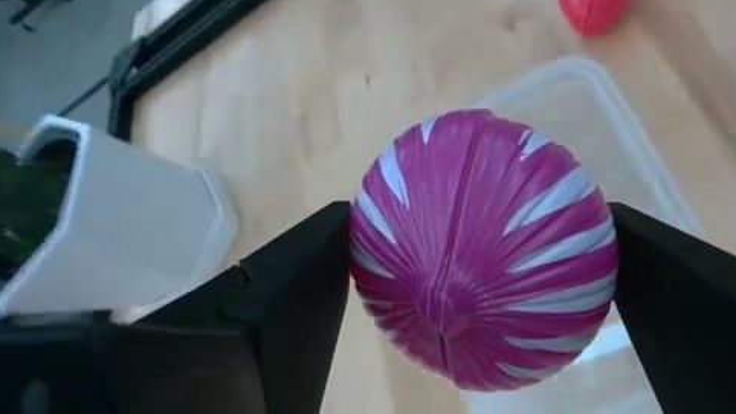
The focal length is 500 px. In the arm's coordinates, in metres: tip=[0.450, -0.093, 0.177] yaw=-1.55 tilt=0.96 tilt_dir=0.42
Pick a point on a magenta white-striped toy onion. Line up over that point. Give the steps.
Magenta white-striped toy onion: at (480, 245)
Going straight down, the gripper lands at: (485, 229)
Gap right in the picture ~ 0.010 m
Gap up in the picture ~ -0.012 m
Picture right, in the arm's axes = (cos(yaw), sin(yaw)) = (cos(-1.55), sin(-1.55)) = (0.021, -1.000)
Picture up, in the arm's axes = (-sin(yaw), cos(yaw)) = (1.000, 0.021)
Move = gap right * picture right + gap up * picture up = 0.010 * (0.021, -1.000) + (-0.012) * (1.000, 0.021) = (-0.012, -0.010) m
Target = tip + move = (0.450, -0.093) + (-0.012, -0.010) = (0.438, -0.103) m
Distance to move = sqrt((-0.012)**2 + (-0.010)**2) = 0.016 m
Lined up before the move (within 0.02 m)? 0.016 < 0.02, so yes
